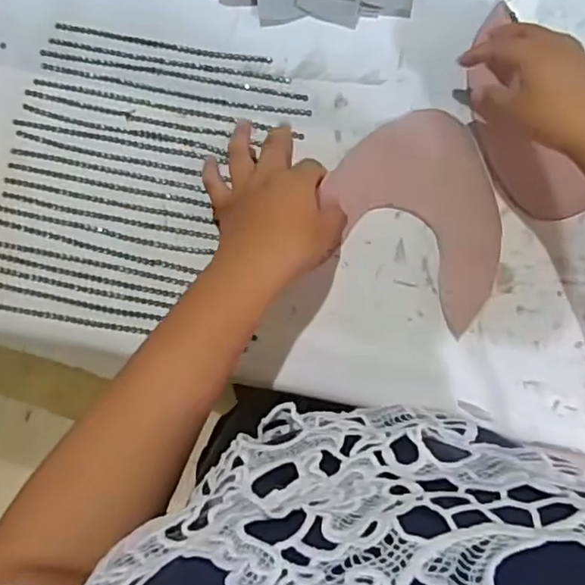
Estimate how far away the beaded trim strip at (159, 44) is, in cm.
50.6
